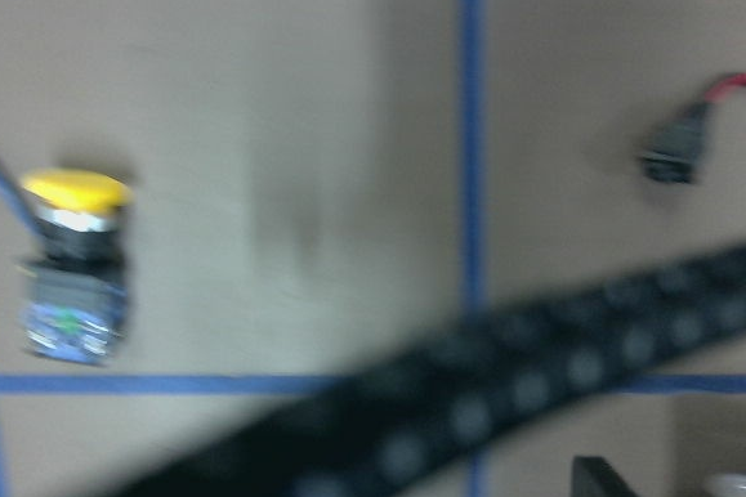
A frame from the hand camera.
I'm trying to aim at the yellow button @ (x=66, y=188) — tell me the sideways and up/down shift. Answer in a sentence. In the wrist camera view, aligning the jaws with the yellow button @ (x=66, y=188) takes a move of 5.0 in left and 3.0 in up.
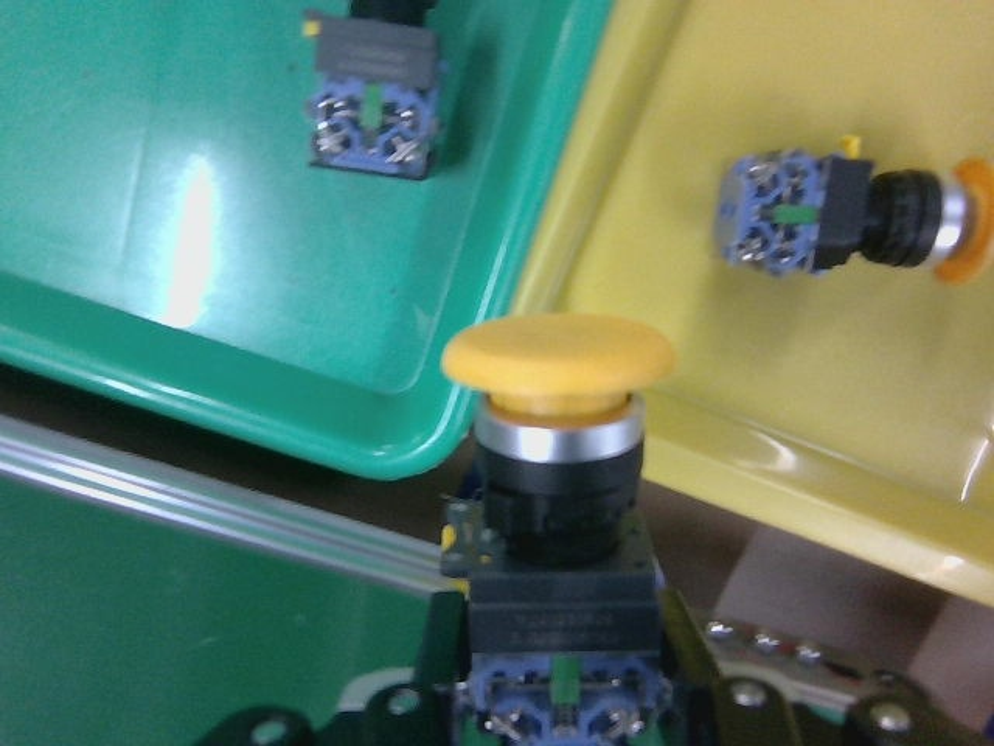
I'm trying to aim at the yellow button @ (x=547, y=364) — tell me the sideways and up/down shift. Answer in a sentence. In the wrist camera view, aligning the jaws with the yellow button @ (x=547, y=364) takes a move of 0.1 in left and 2.5 in up.
